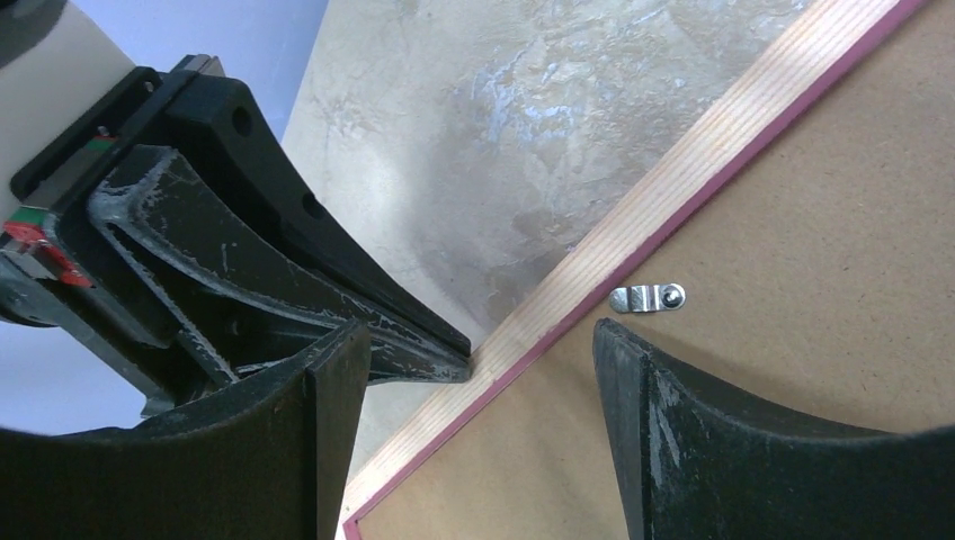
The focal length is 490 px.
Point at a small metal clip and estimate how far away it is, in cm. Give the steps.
Position in the image: (641, 298)
Opposite edges: (609, 300), (685, 296)
Size in pixels = sqrt((685 - 609)**2 + (300 - 296)**2) = 76 px
Real size ~ 2.3 cm
Depth = focal length * real size / size in pixels = 490 * 2.3 / 76 = 14.8 cm
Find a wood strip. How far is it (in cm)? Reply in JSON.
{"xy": [840, 28], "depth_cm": 11.5}
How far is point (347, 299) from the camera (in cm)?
15.1
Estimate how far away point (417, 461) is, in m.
0.22
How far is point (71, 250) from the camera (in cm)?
9.9
